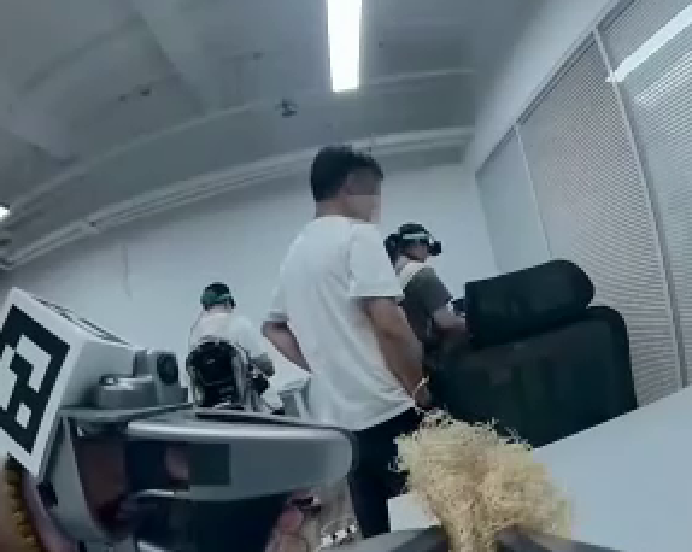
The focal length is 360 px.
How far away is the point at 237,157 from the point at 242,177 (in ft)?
0.648

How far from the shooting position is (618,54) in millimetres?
1320

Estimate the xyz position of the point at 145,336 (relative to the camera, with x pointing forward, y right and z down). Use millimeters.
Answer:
(3643, -1984, 509)

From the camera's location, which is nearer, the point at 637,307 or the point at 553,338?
the point at 553,338

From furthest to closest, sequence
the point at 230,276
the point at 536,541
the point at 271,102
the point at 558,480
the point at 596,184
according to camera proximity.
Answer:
the point at 230,276 > the point at 271,102 > the point at 596,184 > the point at 558,480 > the point at 536,541

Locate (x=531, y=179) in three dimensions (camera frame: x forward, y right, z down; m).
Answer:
(2.335, 1.227, -0.723)

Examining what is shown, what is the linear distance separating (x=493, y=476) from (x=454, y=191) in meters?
3.642

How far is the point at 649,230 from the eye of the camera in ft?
4.245

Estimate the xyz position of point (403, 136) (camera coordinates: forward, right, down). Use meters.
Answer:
(3.290, 0.461, -1.258)

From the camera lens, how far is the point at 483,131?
2.961 meters

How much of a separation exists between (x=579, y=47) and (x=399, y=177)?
84.47 inches

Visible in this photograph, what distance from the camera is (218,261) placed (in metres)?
3.692

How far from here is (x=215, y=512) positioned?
140 mm

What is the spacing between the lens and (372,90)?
315.2cm

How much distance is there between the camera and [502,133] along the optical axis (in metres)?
2.631

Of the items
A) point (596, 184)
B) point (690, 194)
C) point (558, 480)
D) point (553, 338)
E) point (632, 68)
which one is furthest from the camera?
point (596, 184)

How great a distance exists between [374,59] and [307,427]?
3392mm

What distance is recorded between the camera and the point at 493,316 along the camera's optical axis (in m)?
0.789

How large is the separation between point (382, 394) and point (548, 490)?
0.946 m

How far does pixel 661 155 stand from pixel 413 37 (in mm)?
2242

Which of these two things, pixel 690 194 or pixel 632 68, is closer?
pixel 690 194

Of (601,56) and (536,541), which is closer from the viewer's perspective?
(536,541)

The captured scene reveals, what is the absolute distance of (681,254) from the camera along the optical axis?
3.678 ft
